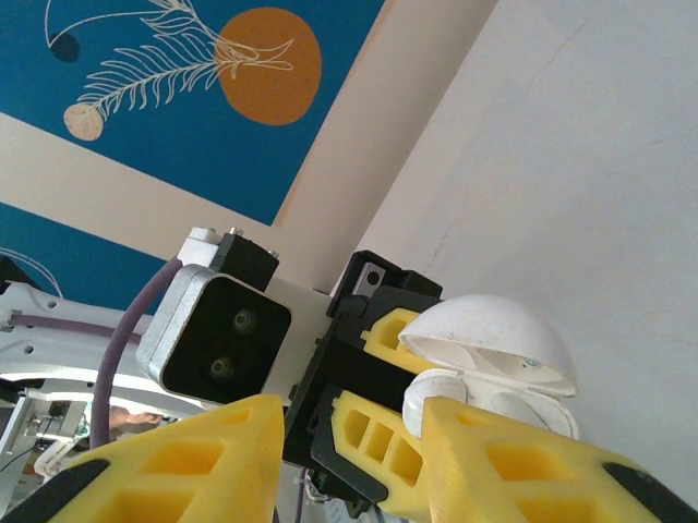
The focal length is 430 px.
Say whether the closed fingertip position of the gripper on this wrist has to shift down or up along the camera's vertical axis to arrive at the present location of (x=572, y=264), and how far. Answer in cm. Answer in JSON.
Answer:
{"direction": "up", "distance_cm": 3.1}

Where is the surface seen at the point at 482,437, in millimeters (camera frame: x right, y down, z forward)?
(22, 29, 71)

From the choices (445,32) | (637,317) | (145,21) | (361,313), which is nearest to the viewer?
(361,313)

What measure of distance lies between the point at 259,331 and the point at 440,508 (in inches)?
3.68

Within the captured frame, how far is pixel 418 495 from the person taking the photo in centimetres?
11.7

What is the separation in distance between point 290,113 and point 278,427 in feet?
2.082

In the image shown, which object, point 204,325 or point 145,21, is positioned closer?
point 204,325

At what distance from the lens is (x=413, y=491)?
0.389 ft

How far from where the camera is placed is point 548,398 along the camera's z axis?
97mm

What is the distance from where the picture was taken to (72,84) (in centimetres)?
57.5

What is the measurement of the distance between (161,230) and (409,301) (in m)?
0.618

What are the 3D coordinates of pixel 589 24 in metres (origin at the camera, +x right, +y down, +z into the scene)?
(0.248, -0.243, 0.434)

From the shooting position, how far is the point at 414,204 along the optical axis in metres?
0.602

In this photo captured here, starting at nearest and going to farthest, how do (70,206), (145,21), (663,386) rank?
(663,386) → (145,21) → (70,206)

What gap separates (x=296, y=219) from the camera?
2.400ft

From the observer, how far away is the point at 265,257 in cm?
16.6

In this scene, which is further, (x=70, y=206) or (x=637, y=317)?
(x=70, y=206)

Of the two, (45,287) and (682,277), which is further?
(45,287)

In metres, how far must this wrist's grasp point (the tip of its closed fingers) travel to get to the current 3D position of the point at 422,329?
0.030

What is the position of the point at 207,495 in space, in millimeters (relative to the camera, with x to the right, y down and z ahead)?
(-18, 31, 55)

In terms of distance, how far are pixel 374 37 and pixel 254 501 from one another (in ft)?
2.289

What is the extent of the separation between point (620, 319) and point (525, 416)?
0.846 feet

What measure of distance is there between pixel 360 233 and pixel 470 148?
29.1cm

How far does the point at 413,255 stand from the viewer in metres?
0.558

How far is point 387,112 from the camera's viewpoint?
2.304 ft

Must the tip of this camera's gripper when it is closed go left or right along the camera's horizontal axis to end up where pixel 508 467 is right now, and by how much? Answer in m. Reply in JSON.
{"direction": "right", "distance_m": 0.026}

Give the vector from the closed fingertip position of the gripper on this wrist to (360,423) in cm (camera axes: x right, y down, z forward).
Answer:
(0.3, 2.2, 5.2)
